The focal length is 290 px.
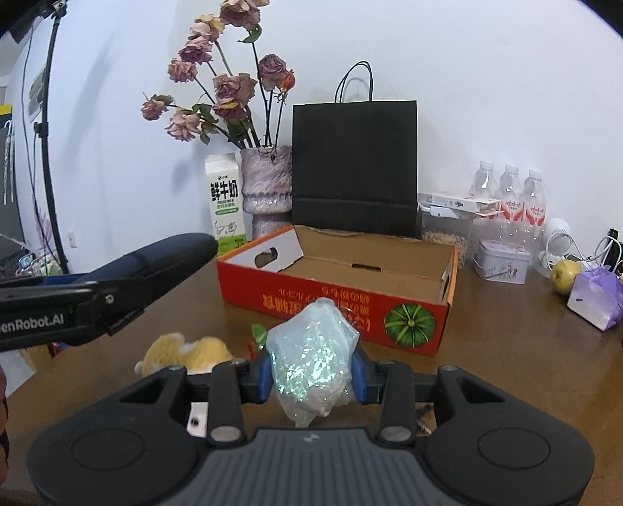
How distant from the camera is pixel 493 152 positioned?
504 millimetres

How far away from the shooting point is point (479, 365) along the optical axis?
0.288 m

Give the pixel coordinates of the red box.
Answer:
(339, 296)

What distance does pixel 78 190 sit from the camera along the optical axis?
38.95 inches

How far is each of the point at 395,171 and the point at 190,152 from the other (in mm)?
601

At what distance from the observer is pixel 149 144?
78.2 cm

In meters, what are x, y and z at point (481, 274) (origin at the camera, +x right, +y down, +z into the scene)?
(0.332, -0.012, 0.502)

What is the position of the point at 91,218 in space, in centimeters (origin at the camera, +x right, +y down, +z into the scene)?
(-101.1, -28.2, 101.9)

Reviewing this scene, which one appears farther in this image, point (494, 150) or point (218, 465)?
point (494, 150)

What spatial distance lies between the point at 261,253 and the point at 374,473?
48.4cm

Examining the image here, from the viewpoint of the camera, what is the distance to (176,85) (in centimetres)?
66.8

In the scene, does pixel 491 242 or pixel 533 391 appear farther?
pixel 491 242

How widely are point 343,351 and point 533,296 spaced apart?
19.59 inches

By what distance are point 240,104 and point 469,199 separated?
45.6 cm

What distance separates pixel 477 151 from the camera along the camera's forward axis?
1.698 feet

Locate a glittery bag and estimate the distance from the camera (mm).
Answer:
(312, 350), 121 mm

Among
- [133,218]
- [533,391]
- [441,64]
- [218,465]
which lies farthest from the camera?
[133,218]

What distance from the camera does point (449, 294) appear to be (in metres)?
0.294

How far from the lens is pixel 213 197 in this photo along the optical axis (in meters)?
0.582
